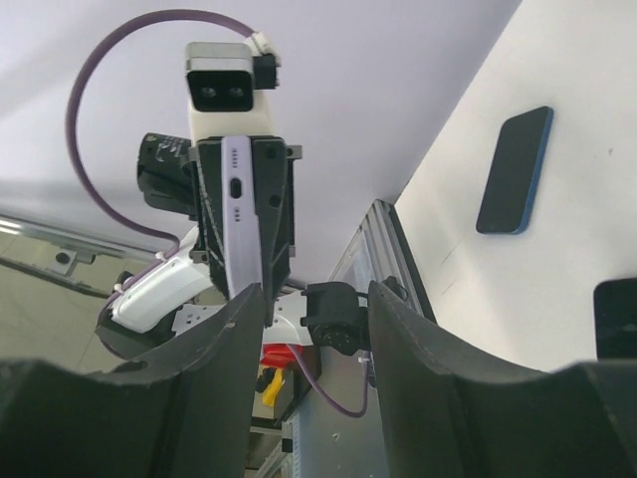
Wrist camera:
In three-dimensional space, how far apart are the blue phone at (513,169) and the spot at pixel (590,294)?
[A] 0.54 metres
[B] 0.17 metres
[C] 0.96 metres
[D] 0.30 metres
[B] 0.17 metres
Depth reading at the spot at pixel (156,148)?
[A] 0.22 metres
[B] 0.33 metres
[B] 0.33 metres
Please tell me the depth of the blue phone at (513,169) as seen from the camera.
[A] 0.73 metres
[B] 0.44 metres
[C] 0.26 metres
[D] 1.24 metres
[B] 0.44 metres
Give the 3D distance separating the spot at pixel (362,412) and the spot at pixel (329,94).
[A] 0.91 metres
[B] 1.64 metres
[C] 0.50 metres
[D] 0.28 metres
[C] 0.50 metres
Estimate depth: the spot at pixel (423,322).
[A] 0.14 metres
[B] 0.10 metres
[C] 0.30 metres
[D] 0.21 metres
[B] 0.10 metres
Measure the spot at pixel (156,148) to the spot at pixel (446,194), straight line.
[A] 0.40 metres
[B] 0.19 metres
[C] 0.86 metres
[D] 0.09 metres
[A] 0.40 metres
